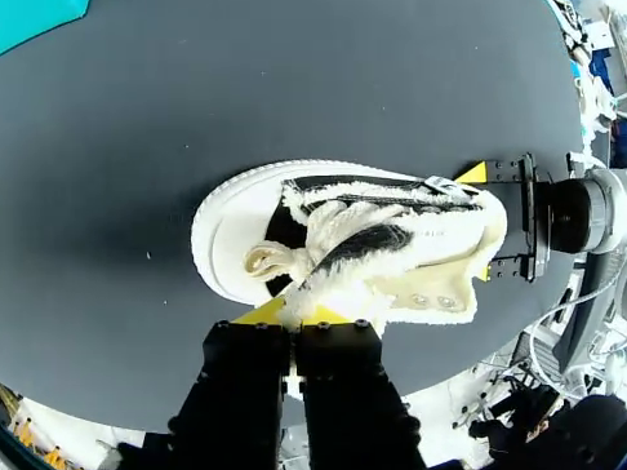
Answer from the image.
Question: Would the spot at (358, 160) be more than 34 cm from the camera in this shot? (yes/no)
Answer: No.

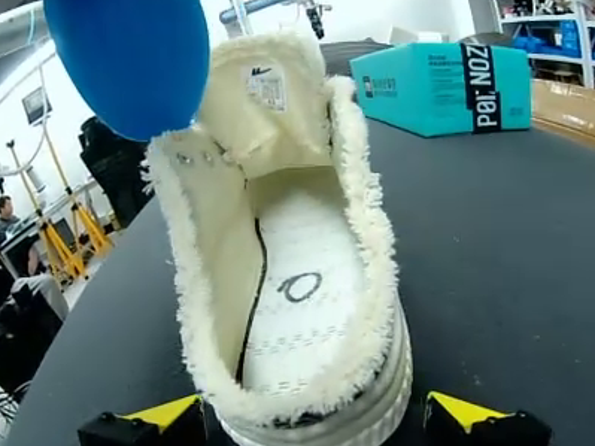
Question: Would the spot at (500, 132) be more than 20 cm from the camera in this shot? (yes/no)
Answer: Yes.

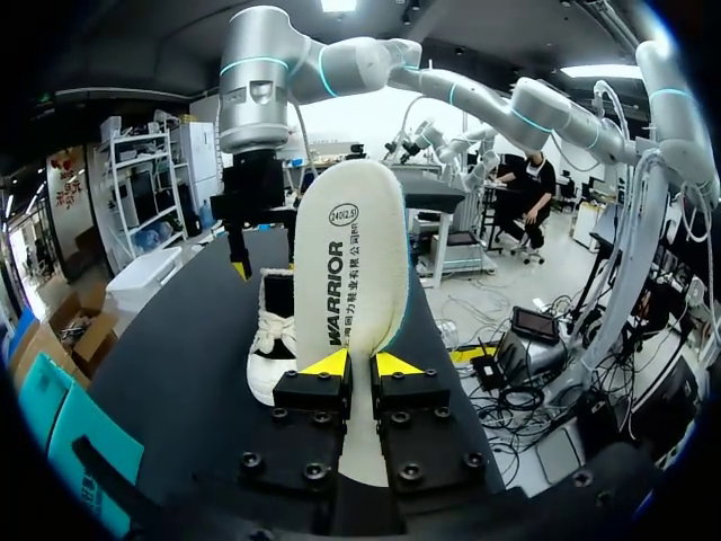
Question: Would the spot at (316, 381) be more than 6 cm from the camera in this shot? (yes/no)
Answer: Yes.

